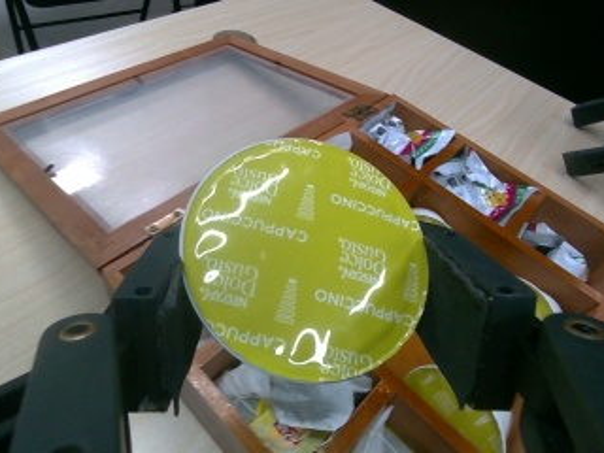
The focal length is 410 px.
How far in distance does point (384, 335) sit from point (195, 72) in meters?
0.35

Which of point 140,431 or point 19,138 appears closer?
point 140,431

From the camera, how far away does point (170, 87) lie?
356 millimetres

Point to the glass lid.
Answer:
[178, 129]

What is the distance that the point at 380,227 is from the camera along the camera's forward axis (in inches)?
3.75

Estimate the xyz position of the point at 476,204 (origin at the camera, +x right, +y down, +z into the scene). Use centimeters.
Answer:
(11.8, -1.5, 28.9)

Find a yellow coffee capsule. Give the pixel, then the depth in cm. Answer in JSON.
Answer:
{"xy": [302, 257], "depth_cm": 8.9}

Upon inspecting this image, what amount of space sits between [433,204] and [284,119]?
153 millimetres

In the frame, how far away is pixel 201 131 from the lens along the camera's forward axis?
330mm

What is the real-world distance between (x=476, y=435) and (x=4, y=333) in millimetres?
242

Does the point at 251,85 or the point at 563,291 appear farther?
the point at 251,85

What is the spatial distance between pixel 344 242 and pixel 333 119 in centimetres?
22.8

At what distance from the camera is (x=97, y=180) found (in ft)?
0.89

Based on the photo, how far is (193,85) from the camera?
0.36 meters

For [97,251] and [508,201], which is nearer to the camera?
[97,251]

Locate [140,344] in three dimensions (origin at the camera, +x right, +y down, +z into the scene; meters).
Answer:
(-0.028, 0.021, 0.070)

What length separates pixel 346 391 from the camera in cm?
17.5

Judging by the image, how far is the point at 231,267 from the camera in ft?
0.28

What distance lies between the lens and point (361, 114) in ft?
1.03
